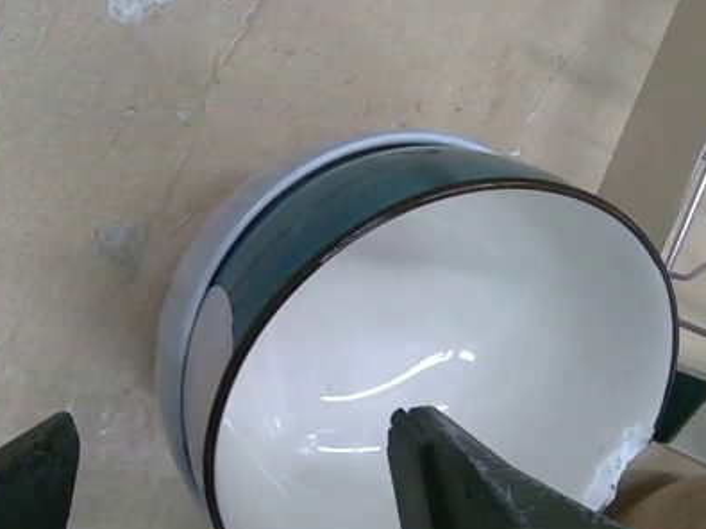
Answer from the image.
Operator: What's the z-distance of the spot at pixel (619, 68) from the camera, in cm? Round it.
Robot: 29 centimeters
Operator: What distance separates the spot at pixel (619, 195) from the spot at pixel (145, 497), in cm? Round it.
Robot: 21 centimeters
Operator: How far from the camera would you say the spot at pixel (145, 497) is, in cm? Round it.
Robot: 24 centimeters
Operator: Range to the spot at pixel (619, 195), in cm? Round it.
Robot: 30 centimeters
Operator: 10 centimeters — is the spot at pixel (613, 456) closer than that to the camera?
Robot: no
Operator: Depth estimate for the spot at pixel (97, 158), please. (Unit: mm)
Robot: 211 millimeters
